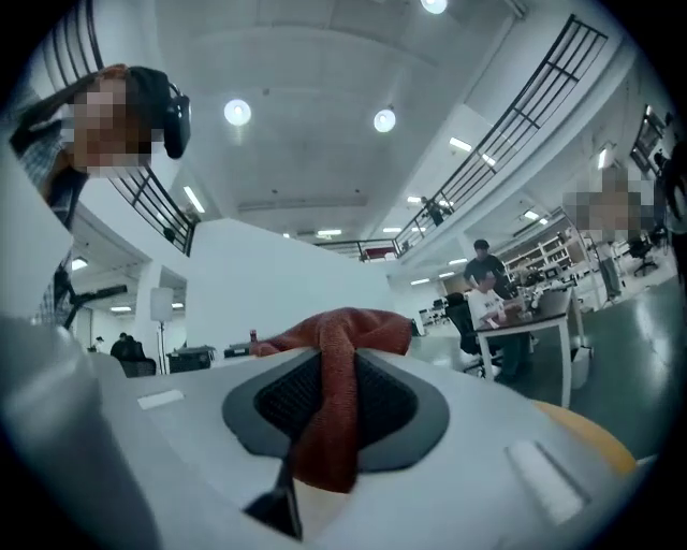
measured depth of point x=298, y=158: 3.91 m
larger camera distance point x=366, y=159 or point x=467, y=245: Point x=366, y=159
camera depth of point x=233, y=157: 3.30 m
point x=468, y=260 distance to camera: 2.75 m
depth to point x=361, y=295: 2.90 m
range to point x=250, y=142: 3.12 m
